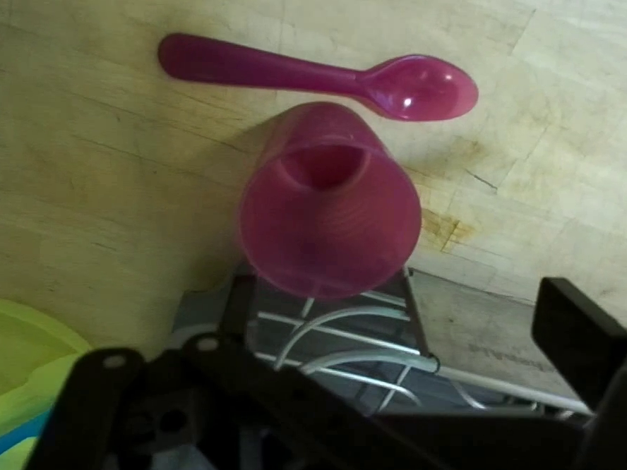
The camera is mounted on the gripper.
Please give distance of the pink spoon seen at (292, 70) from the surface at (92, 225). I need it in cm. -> 15.1 centimetres
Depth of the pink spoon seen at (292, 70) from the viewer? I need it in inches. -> 10.3 inches
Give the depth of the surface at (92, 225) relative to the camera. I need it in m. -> 0.306 metres
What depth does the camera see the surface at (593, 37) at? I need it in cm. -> 25.9 centimetres
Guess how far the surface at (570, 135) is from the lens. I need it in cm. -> 28.6 centimetres
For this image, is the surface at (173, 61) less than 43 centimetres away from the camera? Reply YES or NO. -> YES
